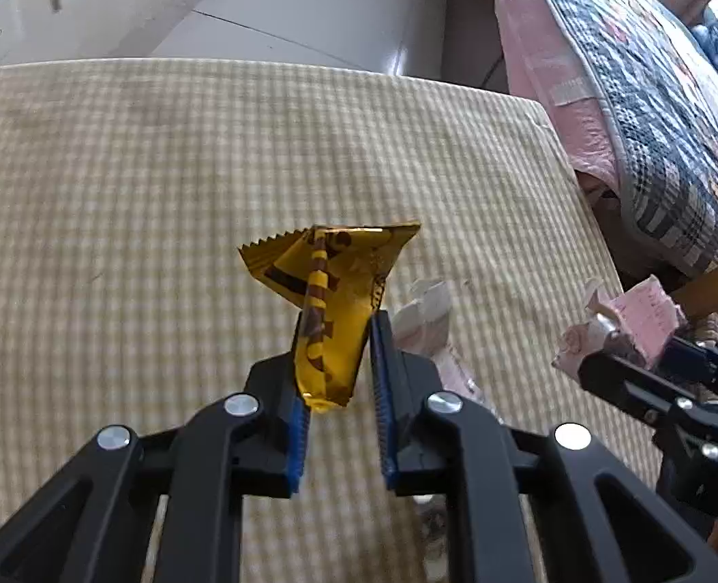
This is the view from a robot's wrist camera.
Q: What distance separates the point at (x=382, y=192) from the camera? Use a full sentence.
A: Measured from the camera, the point at (x=382, y=192) is 28.0 cm away.
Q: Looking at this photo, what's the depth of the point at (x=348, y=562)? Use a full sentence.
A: The point at (x=348, y=562) has a depth from the camera of 19.2 cm.
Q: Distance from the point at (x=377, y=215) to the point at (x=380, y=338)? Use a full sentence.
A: A straight line from the point at (x=380, y=338) to the point at (x=377, y=215) would be 17.5 cm long.
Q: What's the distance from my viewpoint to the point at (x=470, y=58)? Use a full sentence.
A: From the viewpoint of this photo, the point at (x=470, y=58) is 91.1 cm away.
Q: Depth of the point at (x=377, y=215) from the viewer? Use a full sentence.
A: The point at (x=377, y=215) appears at a camera distance of 27.3 cm.
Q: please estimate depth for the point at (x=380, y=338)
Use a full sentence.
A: Measured from the camera, the point at (x=380, y=338) is 10.9 cm away.
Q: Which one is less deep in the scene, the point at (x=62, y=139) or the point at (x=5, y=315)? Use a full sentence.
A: Between the point at (x=5, y=315) and the point at (x=62, y=139), the nearer to the camera turns out to be the point at (x=5, y=315).
